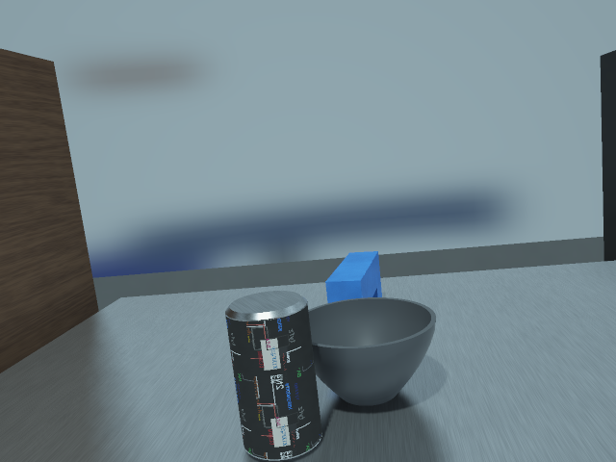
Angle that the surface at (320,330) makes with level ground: 66°
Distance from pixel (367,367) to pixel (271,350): 9.2 cm
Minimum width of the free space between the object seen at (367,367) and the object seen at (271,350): 0.5 cm
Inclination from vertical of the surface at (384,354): 13°
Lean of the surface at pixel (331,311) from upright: 12°
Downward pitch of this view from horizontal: 9°
